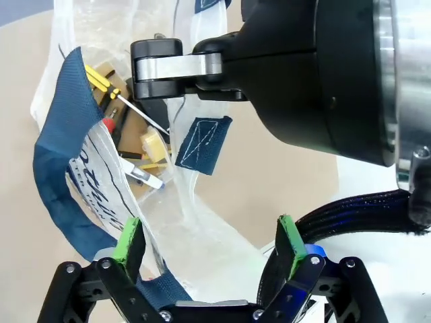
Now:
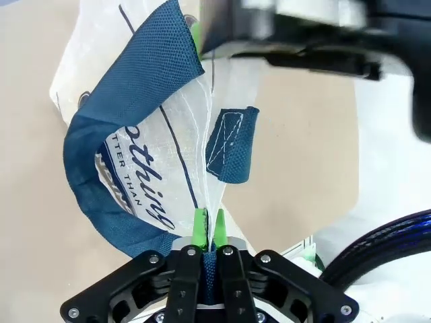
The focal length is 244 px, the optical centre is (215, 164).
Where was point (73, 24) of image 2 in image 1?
[48, 48]
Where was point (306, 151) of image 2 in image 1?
[280, 149]
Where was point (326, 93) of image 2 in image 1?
hidden
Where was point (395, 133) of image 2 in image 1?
hidden
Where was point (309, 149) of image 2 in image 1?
[282, 146]
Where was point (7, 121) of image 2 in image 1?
out of view
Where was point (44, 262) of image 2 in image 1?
[39, 275]
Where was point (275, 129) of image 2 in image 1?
[247, 130]
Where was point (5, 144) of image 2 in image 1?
out of view
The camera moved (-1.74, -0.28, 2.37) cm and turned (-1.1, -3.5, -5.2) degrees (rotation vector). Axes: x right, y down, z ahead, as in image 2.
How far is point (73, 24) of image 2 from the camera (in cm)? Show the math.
Match in image 1: (48, 48)
Lens distortion: too large to triangulate
Depth by eye ≈ 28.6 cm
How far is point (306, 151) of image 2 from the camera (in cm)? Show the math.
Match in image 1: (280, 149)
Lens distortion: too large to triangulate
Depth by eye ≈ 52.6 cm
